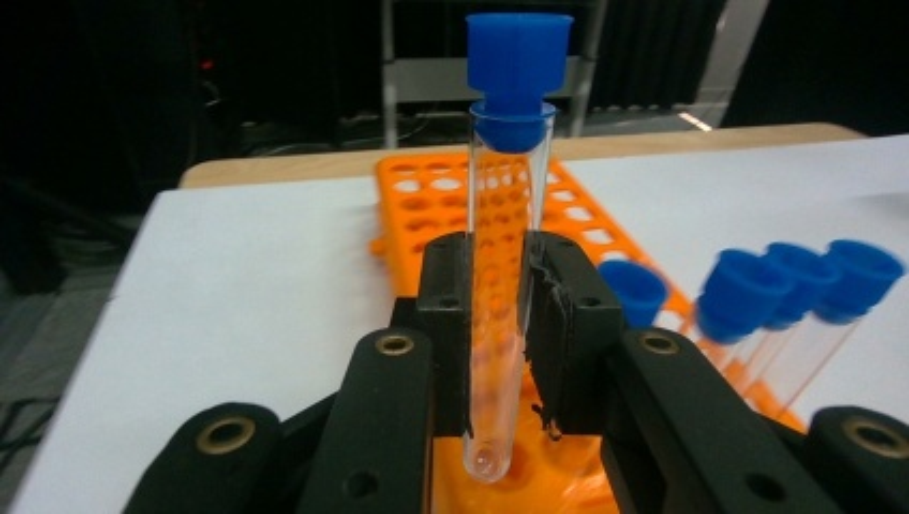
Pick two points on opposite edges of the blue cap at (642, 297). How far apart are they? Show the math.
Physical span ≈ 1.3 cm
Edge pixels: (620, 259), (655, 318)
Span in pixels = √((655 - 620)² + (318 - 259)²) = 69 px
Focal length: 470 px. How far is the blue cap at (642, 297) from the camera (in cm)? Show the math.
Depth = focal length × physical span / span in pixels = 470 × 1.3 / 69 = 8.9 cm
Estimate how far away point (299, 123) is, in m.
1.693
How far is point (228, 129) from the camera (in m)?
1.675
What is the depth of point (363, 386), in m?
0.063
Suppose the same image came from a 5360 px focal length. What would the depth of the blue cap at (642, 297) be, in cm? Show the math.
Depth = focal length × physical span / span in pixels = 5360 × 1.3 / 69 = 101.0 cm
